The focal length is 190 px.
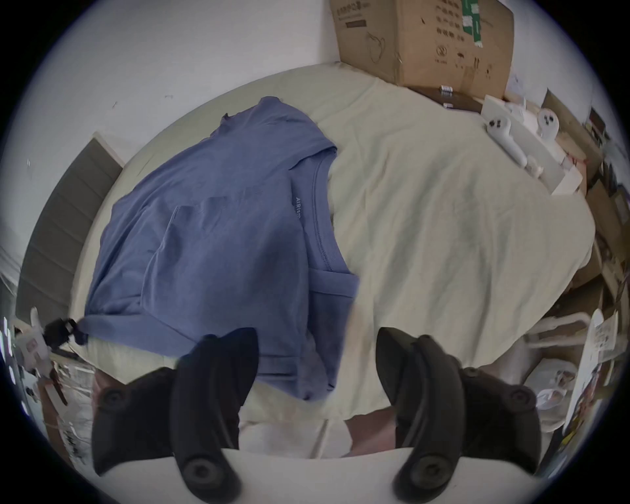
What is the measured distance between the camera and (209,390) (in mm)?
56

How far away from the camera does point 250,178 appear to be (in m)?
0.239

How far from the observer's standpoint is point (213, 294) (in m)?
0.164

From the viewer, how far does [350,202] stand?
0.191 metres

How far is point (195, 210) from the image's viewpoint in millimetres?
225

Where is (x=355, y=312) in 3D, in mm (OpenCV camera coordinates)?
(34, 49, 145)

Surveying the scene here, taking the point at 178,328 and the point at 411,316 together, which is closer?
the point at 411,316

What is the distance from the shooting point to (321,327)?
14.4cm

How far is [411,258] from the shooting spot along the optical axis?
154 millimetres

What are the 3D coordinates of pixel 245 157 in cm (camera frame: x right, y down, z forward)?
(-11.3, -15.5, 26.7)

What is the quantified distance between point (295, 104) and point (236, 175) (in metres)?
0.253

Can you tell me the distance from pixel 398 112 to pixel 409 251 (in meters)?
0.297

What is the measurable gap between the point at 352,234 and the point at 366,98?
0.352 m

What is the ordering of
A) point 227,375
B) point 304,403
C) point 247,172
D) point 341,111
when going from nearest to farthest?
point 227,375, point 304,403, point 247,172, point 341,111

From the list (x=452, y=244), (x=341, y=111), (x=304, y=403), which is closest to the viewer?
(x=304, y=403)

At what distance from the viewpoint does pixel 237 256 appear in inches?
6.94

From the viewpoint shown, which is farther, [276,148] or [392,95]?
[392,95]

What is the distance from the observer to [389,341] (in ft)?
0.333

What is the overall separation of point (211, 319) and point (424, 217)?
0.254 meters

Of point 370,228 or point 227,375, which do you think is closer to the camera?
point 227,375

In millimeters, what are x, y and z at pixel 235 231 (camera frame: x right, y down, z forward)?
(-87, -23, 191)

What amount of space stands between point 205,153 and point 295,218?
1.010 ft

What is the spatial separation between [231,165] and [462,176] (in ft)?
1.143
